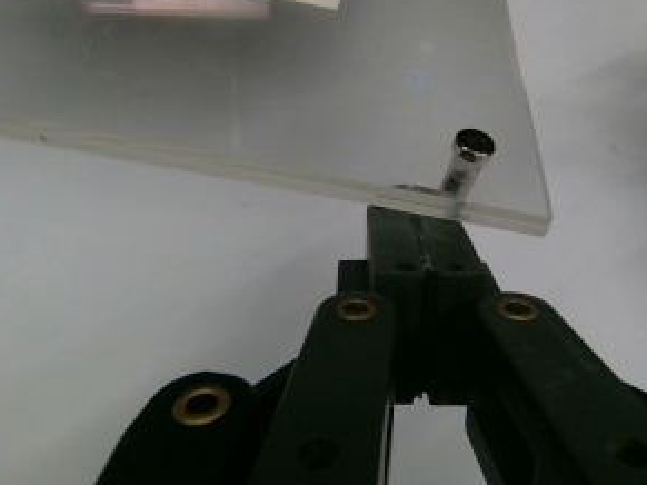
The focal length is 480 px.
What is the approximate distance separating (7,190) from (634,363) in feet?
0.68

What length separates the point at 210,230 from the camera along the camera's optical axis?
0.16 meters

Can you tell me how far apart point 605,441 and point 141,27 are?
0.21 m

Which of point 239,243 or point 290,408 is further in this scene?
point 239,243

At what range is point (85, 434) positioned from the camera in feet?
0.42

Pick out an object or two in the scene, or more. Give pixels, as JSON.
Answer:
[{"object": "leg", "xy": [465, 170]}]

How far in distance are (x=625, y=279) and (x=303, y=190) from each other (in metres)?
0.12

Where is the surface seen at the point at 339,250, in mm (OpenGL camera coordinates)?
(6, -2, -159)

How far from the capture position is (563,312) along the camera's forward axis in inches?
6.10

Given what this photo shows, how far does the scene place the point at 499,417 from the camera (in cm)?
6.9

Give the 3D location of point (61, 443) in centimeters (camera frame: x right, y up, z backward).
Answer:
(-6.5, -5.0, -12.8)

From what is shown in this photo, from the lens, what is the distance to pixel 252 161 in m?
0.17

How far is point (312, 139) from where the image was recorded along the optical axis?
7.10 inches

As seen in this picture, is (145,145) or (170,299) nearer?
(170,299)

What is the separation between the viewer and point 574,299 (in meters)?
0.16

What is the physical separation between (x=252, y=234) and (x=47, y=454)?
78 mm

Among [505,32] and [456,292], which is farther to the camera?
[505,32]

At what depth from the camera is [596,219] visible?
0.571ft
